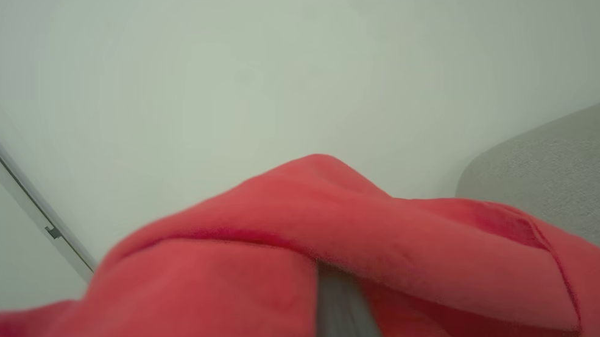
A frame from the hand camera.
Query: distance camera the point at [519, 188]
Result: ~13.4 inches
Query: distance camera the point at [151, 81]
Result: ~22.1 inches
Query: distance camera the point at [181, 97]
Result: ~22.3 inches
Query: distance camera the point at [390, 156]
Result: ~21.8 inches
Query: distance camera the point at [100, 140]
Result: ~24.6 inches
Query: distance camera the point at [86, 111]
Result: ~23.8 inches
